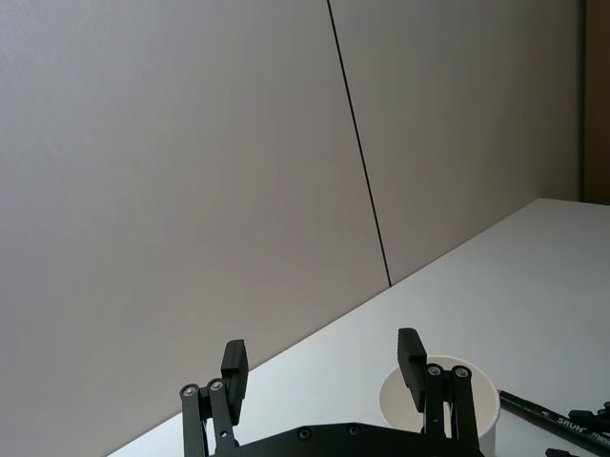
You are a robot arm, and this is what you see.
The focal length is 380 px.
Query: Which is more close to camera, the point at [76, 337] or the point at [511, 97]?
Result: the point at [76, 337]
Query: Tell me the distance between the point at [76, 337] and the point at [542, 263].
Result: approximately 66.9 centimetres
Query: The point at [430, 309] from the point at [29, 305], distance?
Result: approximately 51.0 centimetres
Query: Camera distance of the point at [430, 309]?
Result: approximately 56.3 centimetres
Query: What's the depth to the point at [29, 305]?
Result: approximately 39.4 centimetres
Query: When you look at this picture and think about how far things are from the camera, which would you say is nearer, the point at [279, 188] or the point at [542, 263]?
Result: the point at [279, 188]
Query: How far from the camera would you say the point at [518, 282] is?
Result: approximately 57.0 centimetres
